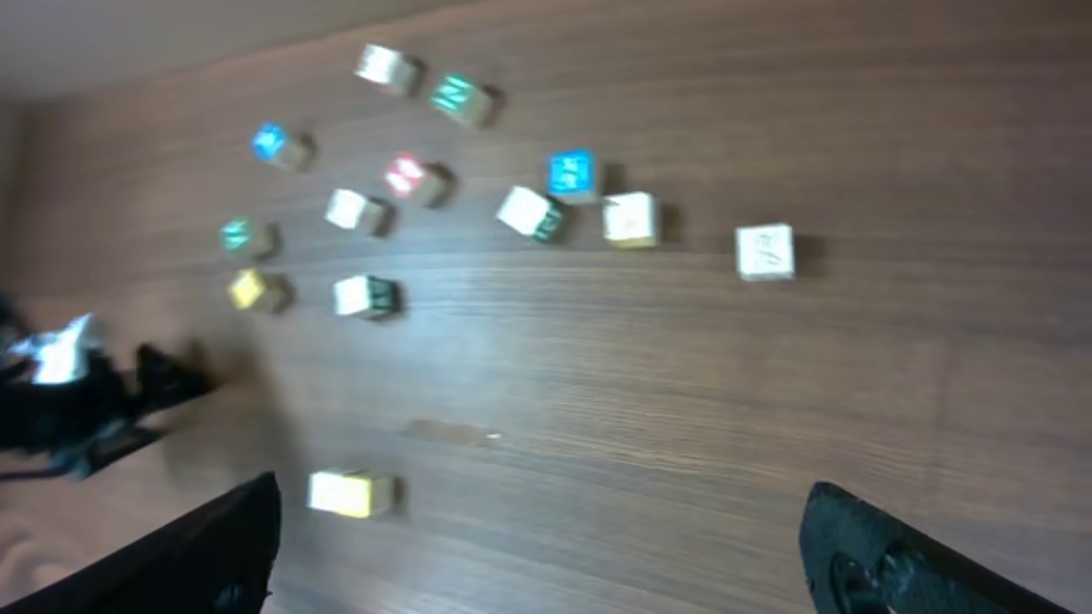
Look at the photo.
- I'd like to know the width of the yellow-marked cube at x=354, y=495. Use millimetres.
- About 34 millimetres
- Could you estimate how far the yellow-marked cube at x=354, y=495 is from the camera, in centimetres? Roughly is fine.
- About 44 centimetres
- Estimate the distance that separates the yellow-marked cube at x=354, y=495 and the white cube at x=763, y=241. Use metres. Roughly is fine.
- About 0.36 metres
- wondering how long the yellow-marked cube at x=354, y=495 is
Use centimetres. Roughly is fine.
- About 7 centimetres
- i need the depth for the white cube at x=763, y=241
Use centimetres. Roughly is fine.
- About 34 centimetres
